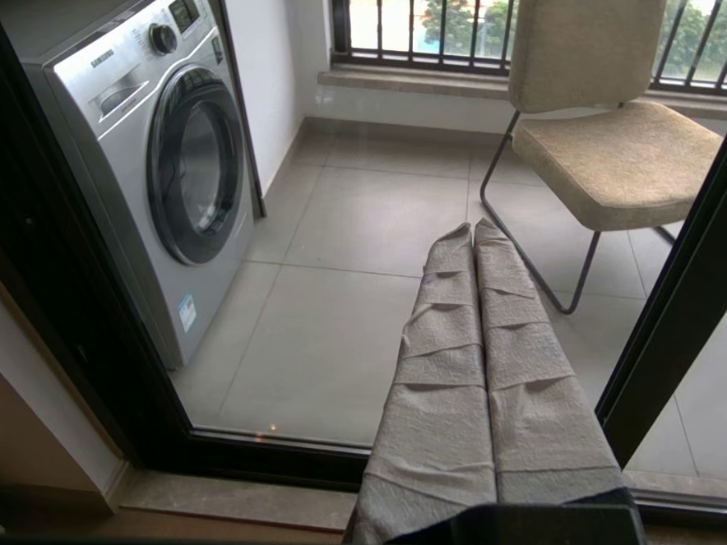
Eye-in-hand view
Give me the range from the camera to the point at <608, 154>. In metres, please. 1.5
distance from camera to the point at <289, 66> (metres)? 2.0
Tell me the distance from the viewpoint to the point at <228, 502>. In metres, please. 1.2
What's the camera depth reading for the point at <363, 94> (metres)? 2.1
